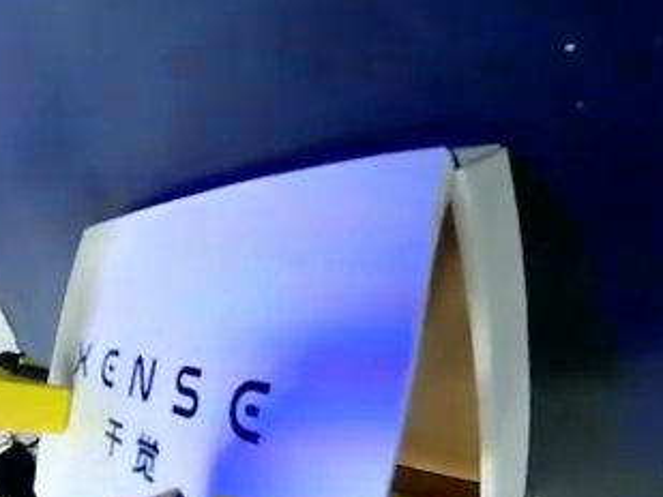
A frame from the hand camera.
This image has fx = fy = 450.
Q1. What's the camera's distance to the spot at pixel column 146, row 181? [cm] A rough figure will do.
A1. 23

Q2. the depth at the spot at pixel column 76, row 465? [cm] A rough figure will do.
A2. 16

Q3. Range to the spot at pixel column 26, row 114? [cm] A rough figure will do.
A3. 28

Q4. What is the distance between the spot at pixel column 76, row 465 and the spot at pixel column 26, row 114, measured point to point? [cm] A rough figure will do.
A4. 27

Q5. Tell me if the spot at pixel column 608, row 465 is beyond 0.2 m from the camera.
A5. Nope.

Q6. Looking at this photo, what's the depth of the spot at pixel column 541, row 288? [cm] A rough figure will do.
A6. 13

